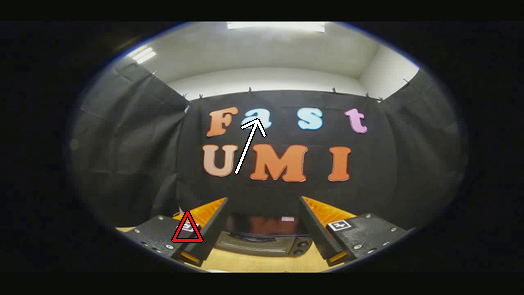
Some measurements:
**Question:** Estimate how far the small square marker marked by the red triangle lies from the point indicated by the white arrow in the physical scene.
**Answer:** 0.906 meters

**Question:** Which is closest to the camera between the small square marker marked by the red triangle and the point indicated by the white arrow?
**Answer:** The small square marker marked by the red triangle

